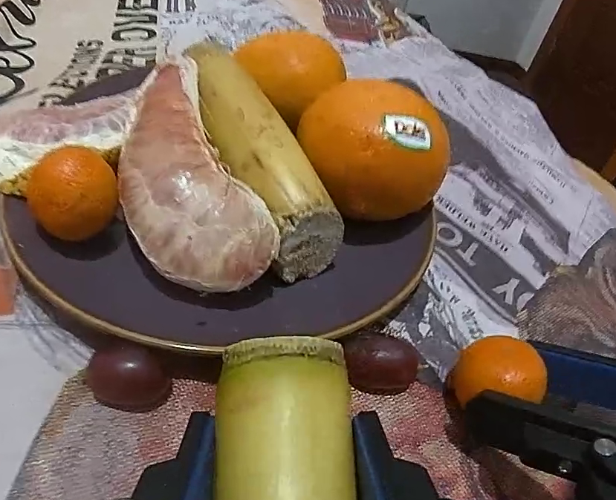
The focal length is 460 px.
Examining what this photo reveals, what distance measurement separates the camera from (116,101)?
197 millimetres

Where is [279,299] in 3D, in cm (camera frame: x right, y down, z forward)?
(-1.0, 1.8, 16.6)

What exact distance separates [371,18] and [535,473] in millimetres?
448

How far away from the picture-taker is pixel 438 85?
1.081 ft

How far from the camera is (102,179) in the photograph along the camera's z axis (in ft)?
0.496

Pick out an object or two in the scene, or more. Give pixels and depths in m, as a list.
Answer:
- pomelo segment (195,203): 0.150 m
- small mandarin (71,192): 0.143 m
- dark plate (212,313): 0.153 m

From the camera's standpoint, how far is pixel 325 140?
17.6cm

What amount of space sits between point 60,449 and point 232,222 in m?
0.091

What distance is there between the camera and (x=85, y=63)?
29.9cm

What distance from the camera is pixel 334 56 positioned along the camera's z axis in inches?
8.64

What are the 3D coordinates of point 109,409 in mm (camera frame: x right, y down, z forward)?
(-61, 48, 125)

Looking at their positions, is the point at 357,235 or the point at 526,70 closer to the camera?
the point at 357,235

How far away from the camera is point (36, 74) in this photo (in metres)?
0.277

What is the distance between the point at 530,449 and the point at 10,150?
0.216 meters

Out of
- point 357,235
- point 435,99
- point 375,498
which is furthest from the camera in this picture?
point 435,99

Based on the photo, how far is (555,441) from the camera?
10.6 centimetres

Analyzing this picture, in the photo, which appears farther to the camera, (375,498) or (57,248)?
(57,248)

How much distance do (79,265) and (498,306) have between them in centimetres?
17.4
